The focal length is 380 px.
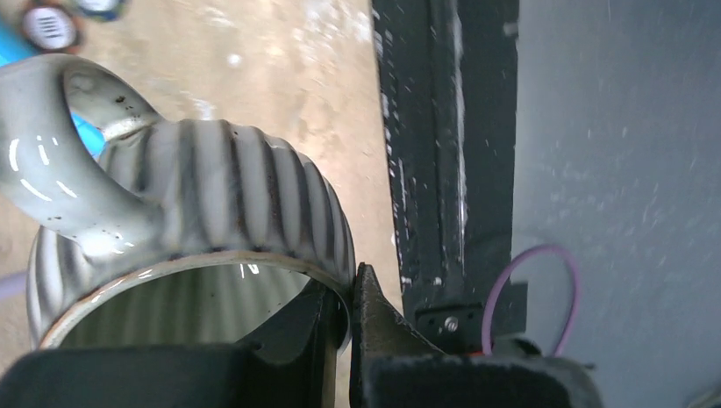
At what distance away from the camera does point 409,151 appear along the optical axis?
322 millimetres

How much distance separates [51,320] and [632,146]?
0.407 meters

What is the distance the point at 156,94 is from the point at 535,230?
1.142ft

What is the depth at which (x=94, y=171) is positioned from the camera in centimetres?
7.9

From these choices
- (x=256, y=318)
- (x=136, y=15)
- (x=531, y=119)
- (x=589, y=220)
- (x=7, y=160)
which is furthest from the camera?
(x=589, y=220)

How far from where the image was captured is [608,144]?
1.078ft

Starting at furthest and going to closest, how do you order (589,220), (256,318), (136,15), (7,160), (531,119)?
(589,220) → (531,119) → (136,15) → (256,318) → (7,160)

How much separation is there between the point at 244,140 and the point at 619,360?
502 mm

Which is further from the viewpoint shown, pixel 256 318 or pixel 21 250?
pixel 21 250

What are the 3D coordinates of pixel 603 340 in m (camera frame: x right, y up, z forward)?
(0.272, -0.152, 0.411)

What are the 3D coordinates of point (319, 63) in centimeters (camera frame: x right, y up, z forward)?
(-3.2, 10.9, 29.4)

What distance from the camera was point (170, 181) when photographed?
93mm

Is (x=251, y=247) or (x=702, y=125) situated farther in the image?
(x=702, y=125)

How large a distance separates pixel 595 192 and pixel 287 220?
34.1 centimetres

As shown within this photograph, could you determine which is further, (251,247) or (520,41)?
(520,41)

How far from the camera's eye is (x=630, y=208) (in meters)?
0.354

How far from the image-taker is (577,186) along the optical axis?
1.118ft

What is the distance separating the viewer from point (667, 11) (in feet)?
0.960

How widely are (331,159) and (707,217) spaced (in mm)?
376

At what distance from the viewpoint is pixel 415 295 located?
1.236ft

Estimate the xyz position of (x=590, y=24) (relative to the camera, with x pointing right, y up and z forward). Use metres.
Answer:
(0.182, 0.142, 0.292)

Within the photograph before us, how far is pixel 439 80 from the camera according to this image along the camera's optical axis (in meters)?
0.301

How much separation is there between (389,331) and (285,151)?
6.0cm
